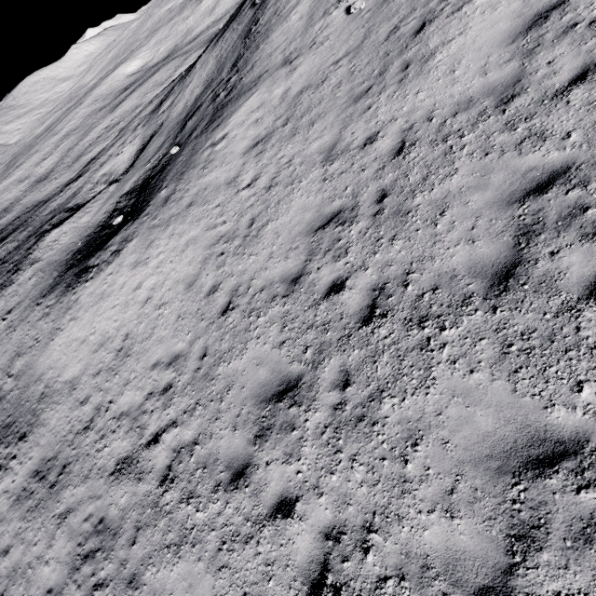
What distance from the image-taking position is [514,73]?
238 inches

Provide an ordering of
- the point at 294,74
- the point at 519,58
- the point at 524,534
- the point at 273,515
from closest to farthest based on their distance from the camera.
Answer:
the point at 524,534 < the point at 273,515 < the point at 519,58 < the point at 294,74

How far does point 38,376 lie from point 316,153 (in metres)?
13.8

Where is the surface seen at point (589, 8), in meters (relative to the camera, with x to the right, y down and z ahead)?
(5.49, -5.44, 5.61)

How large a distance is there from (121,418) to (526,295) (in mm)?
9978

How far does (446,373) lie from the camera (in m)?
4.55

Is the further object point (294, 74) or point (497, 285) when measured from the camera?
point (294, 74)

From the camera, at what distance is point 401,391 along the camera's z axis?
4801 mm

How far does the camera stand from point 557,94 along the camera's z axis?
211 inches

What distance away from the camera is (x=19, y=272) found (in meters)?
21.7

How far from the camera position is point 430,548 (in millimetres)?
3848

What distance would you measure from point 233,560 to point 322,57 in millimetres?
14542

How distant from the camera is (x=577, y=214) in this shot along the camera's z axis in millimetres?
4449

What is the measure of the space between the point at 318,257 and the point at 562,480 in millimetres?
5375

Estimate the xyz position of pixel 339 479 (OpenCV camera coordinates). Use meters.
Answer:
(0.66, 2.90, 4.78)

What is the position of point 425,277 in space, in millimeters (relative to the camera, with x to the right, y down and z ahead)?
(2294, -378, 5379)

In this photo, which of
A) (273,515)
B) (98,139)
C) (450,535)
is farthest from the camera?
(98,139)

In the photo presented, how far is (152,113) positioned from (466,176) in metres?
31.6

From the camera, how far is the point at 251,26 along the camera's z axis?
663 inches

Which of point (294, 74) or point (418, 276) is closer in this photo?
point (418, 276)

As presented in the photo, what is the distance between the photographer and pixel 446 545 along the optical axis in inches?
149

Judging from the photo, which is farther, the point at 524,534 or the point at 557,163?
the point at 557,163

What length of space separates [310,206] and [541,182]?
480 cm
